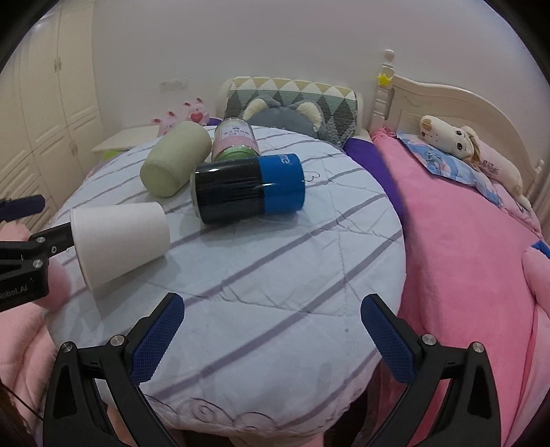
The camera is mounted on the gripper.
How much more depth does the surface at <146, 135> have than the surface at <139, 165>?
Depth difference is 80.1 centimetres.
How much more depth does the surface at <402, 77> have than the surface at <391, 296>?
Depth difference is 54.6 centimetres.
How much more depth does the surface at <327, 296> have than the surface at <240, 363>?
Depth difference is 4.0 centimetres.
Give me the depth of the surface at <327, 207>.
Roughly 24.8 centimetres.
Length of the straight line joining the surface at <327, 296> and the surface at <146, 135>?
Straight line: 147.9 centimetres.
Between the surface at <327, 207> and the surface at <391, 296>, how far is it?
About 12.7 centimetres.
